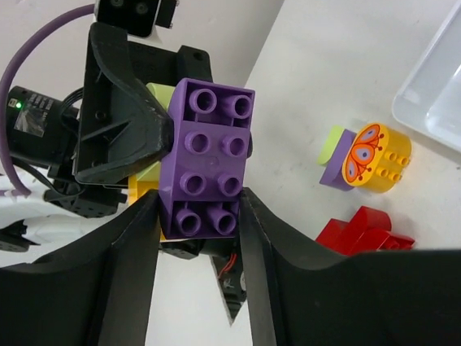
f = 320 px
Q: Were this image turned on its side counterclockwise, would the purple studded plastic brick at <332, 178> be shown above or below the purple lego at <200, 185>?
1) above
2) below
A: 1
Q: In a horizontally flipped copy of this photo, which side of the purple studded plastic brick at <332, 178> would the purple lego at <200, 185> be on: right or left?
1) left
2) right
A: 2
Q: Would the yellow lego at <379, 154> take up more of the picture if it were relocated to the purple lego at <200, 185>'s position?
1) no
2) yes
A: 2
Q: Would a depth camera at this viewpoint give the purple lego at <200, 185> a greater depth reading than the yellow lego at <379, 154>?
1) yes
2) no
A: 2
